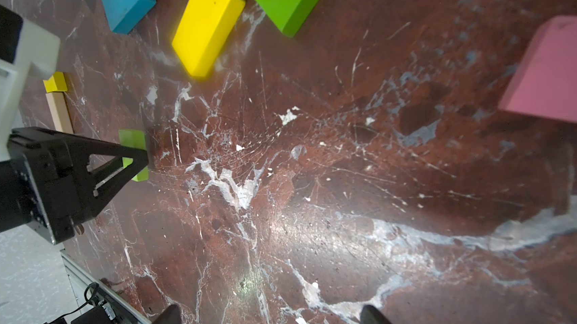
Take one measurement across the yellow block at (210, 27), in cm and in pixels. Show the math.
Real size ≈ 3.6 cm
Edge pixels: (183, 14), (227, 35)
Size in the image = √((227 − 183)² + (35 − 14)²) = 49 px
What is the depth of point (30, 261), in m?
0.60
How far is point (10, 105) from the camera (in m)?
0.15
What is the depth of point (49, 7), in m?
0.31
